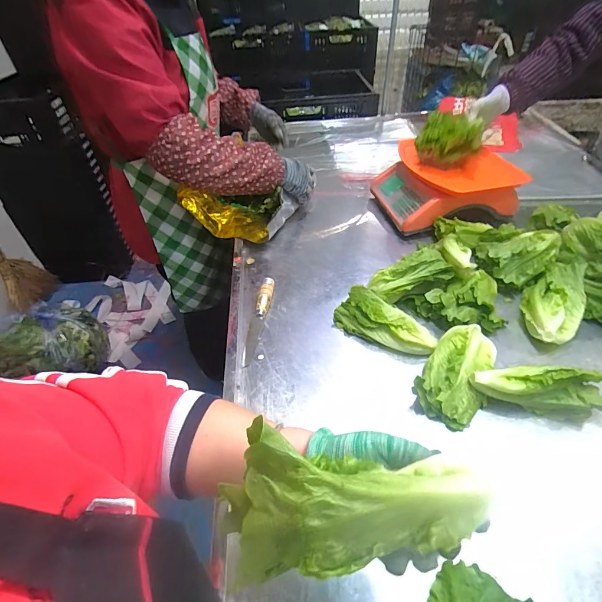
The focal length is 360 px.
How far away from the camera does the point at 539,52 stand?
0.882 metres

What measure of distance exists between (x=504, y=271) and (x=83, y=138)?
6.160 feet

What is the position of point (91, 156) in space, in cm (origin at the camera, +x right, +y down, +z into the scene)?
(-97.1, -66.8, 166.4)

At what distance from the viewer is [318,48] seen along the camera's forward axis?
1.973 metres

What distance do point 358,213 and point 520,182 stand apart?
38.9cm

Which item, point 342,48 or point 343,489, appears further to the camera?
point 342,48

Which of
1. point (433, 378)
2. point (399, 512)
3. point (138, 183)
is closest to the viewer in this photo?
point (399, 512)

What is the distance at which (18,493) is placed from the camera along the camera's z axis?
178 millimetres

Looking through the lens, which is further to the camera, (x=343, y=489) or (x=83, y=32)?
(x=83, y=32)

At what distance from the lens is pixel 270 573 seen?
24.8 centimetres

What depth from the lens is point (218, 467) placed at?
0.327 m

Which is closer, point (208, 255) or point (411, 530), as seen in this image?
point (411, 530)

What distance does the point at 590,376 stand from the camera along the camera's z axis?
508 mm

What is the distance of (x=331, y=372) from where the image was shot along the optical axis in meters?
0.595

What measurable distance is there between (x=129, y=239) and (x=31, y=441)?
840 mm

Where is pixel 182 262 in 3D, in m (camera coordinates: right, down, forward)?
(-0.324, -0.104, 0.984)

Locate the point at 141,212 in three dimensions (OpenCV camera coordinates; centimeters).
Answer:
(-39.2, -21.9, 88.7)

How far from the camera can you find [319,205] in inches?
40.77

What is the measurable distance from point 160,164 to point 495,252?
2.208ft

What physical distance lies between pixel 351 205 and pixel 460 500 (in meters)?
0.894

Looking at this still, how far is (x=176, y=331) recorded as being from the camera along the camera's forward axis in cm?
186.6

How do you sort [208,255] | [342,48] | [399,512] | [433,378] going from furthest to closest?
[342,48]
[208,255]
[433,378]
[399,512]

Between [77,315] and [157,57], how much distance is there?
1250 millimetres
